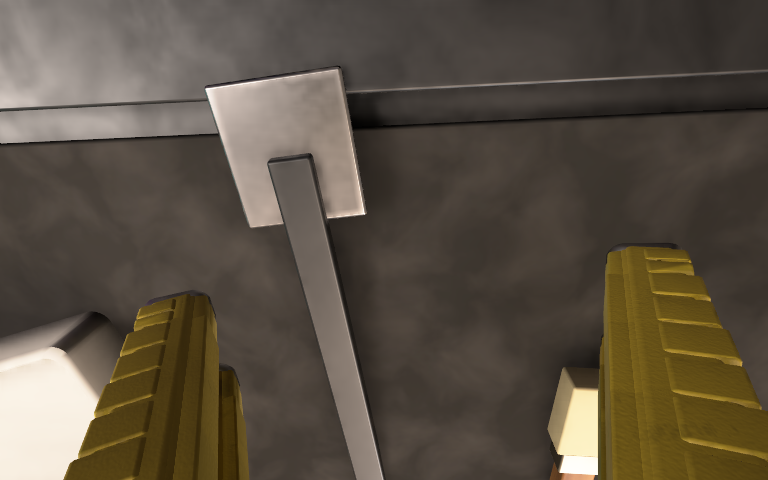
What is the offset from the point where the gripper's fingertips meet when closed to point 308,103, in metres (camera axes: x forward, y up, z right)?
(0.072, 0.096, -0.045)

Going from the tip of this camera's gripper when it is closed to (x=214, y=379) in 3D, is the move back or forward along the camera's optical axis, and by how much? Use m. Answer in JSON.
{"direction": "back", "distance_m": 0.033}

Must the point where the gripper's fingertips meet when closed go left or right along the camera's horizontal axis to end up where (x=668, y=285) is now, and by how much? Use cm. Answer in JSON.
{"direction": "right", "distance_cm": 6.0}

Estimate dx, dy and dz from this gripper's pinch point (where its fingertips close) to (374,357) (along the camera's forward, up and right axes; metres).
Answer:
(0.163, -0.055, -0.014)

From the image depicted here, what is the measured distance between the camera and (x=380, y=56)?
21.0 centimetres

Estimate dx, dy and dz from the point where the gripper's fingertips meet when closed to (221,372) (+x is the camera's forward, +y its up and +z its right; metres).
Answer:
(0.004, -0.017, -0.063)

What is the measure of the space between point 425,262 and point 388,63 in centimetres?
12.2

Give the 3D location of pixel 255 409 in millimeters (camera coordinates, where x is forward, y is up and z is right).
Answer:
(330, -129, -98)

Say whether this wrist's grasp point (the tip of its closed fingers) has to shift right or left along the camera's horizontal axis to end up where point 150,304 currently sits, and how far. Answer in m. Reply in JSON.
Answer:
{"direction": "left", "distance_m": 0.080}

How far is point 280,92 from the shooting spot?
21.4cm

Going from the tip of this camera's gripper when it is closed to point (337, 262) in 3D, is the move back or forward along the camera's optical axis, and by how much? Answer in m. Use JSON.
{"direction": "forward", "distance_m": 0.116}

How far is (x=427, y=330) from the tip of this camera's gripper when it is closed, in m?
0.158

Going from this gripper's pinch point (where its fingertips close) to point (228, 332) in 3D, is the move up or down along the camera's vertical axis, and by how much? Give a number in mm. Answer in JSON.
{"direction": "down", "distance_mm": 37}

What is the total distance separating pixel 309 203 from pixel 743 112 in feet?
0.789

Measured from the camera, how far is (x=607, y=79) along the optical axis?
211 millimetres

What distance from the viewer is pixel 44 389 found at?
1.080 ft

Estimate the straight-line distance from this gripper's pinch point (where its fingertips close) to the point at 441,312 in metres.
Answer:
0.151

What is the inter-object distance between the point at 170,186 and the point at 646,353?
0.259 meters

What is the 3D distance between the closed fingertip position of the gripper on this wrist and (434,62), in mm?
133

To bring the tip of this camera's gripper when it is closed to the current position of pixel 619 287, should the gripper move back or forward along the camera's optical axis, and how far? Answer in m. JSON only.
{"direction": "back", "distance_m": 0.036}
